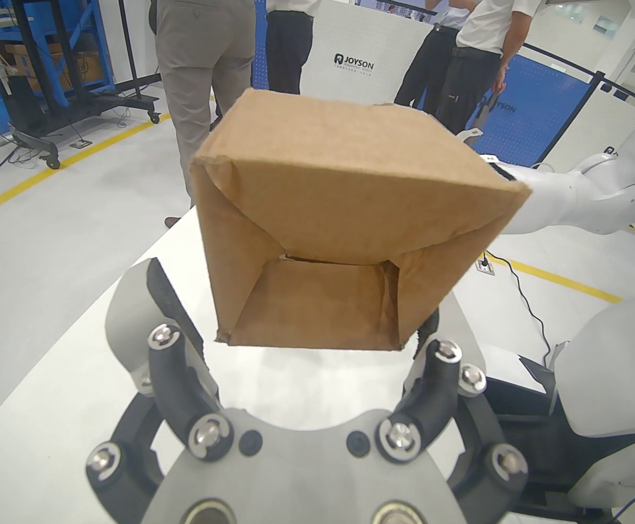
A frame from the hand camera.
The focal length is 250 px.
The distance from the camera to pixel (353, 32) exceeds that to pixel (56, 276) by 134 centimeters.
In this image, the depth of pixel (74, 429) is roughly 25 centimeters.
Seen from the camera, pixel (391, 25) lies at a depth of 221 centimeters.
